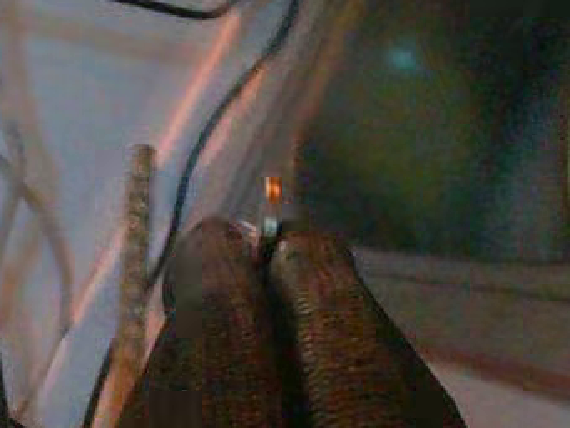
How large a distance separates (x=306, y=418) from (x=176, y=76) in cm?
41.2

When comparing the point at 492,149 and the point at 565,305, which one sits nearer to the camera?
the point at 565,305

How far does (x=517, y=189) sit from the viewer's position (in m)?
0.426

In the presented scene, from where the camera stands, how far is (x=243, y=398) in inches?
2.39

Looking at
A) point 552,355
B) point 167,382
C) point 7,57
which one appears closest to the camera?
point 167,382

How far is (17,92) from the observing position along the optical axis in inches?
15.59

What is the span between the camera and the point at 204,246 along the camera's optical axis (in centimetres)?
8.8

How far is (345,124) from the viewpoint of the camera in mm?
398

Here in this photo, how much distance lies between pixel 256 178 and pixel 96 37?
0.458 ft

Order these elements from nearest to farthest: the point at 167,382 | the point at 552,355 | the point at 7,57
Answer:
the point at 167,382, the point at 552,355, the point at 7,57

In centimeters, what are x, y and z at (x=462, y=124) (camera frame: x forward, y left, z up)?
(42.8, -10.7, 5.4)

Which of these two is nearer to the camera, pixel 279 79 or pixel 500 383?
pixel 500 383

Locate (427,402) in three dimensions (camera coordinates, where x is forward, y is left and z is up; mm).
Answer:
(64, -13, -17)

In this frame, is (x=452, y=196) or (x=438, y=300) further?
(x=452, y=196)

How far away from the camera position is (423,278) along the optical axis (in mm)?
231

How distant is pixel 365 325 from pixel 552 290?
131 millimetres

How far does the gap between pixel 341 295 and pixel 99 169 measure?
0.379 meters

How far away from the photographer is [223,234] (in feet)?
0.301

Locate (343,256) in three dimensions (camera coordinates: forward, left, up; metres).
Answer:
(0.084, -0.007, -0.005)

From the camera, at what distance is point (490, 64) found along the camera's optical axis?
439mm

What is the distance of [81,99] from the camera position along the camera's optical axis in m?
0.419

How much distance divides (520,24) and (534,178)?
101 millimetres

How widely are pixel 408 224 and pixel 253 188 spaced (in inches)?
3.53
